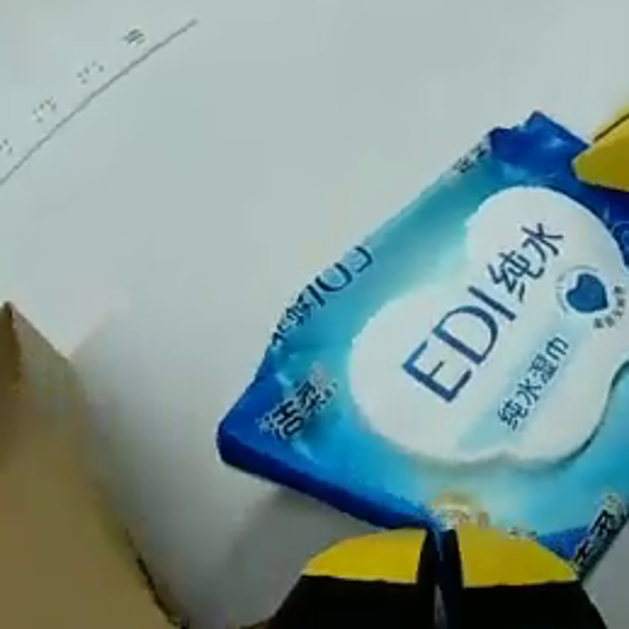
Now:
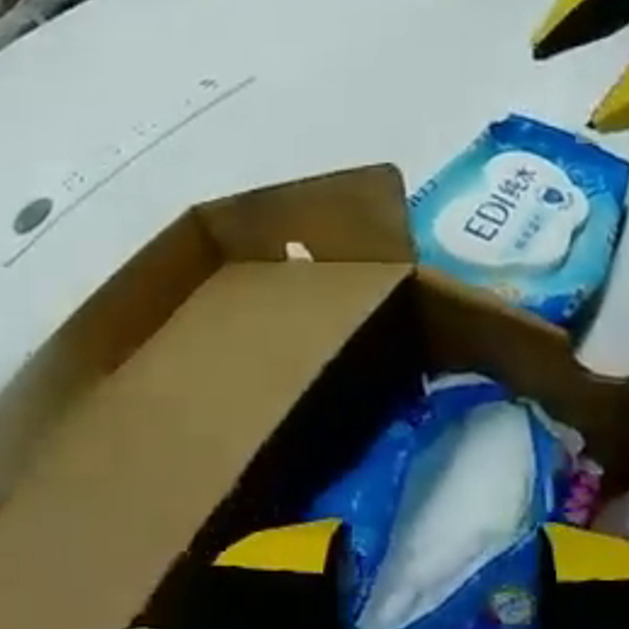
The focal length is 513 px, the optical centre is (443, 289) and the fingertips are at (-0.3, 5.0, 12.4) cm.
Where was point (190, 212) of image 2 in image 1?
[3, 314]
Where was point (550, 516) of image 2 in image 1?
out of view
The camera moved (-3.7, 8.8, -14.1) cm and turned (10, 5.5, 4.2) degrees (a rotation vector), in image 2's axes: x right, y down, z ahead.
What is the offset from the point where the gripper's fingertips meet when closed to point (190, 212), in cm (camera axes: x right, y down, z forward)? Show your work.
Match in image 1: (3, 314)
Lens distortion: too large to triangulate
Depth: about 26.4 cm
Right of the camera: about -14.4 cm
Down from the camera: about -4.4 cm
From the fingertips = (right, down, depth) - fingertips = (-14.4, -4.4, 26.4) - (-0.3, 5.0, 12.4) = (-14.1, -9.4, 14.0) cm
Between the fingers? no
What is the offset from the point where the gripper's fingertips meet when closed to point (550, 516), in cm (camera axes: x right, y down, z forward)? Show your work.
Match in image 1: out of view, so can't triangulate
Depth: about 16.6 cm
Right of the camera: about 3.8 cm
Down from the camera: about 8.0 cm
From the fingertips = (right, down, depth) - fingertips = (3.8, 8.0, 16.6) - (-0.3, 5.0, 12.4) = (4.1, 3.0, 4.2) cm
Between the fingers? no
